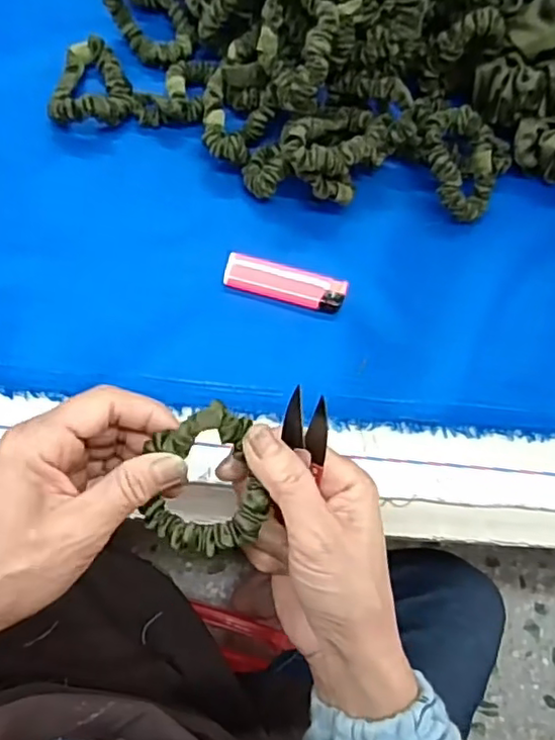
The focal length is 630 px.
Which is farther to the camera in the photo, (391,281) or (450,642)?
(450,642)

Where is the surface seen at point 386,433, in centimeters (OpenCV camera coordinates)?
(7.0, 4.3, 41.0)

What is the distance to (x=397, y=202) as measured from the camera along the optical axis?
0.48 metres

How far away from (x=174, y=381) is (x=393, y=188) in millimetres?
216

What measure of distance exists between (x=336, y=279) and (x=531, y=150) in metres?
0.17

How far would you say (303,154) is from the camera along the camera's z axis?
0.43 m

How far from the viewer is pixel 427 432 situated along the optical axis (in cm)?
41.5

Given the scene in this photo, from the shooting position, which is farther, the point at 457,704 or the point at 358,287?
the point at 457,704

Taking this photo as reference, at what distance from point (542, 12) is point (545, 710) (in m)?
1.11

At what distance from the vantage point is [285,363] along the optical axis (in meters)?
0.43

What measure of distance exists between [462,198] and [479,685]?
1.381ft

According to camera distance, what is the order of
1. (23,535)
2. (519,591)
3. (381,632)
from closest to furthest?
(23,535) → (381,632) → (519,591)

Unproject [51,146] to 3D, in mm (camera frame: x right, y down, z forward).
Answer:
(-160, -154, 465)

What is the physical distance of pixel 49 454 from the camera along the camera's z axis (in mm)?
256

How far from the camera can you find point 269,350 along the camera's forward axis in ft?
1.41

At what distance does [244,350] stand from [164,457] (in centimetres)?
16.2

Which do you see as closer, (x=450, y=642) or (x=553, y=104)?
(x=553, y=104)

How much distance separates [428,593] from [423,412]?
0.26 m

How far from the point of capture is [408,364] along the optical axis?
429mm

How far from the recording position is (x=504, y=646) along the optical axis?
1127mm

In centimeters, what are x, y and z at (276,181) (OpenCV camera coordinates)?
(-0.2, -12.4, 45.3)

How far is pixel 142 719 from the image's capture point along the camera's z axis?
27.0 cm

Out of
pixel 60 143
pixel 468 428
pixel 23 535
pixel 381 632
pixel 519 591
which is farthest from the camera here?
pixel 519 591
